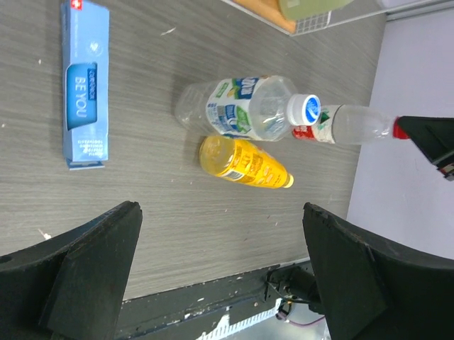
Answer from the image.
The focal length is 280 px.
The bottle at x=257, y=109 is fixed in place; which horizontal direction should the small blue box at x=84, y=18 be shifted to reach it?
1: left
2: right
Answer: 2
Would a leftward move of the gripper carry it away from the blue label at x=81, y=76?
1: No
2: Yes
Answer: 1
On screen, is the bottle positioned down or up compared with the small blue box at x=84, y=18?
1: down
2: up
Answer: 1
